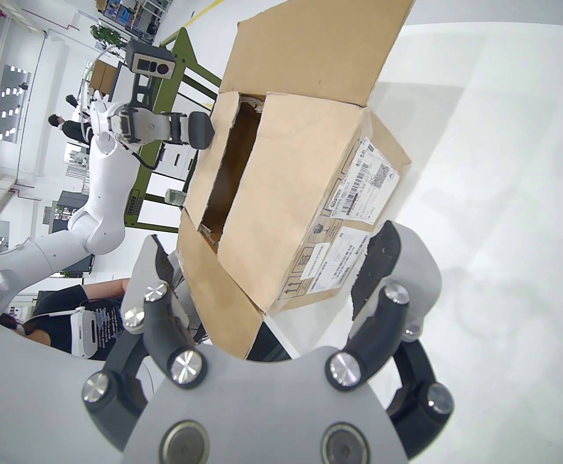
* **camera depth of the box at 289,175:** 226 mm
* **camera depth of pixel 263,178:** 253 mm
* **camera depth of pixel 455,151:** 247 mm
* **camera depth of pixel 182,237:** 430 mm
